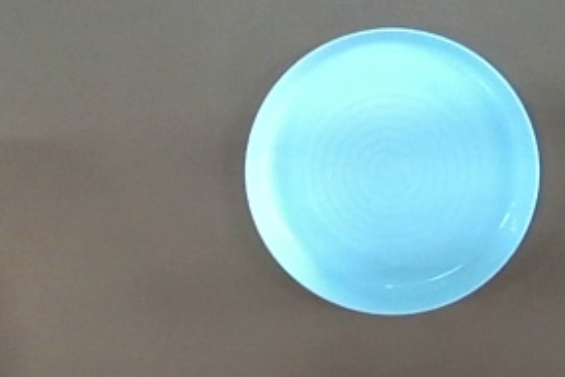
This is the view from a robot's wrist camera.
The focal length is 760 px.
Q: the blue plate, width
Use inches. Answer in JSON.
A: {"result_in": 7.2}
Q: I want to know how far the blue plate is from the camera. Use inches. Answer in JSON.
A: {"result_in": 19.1}
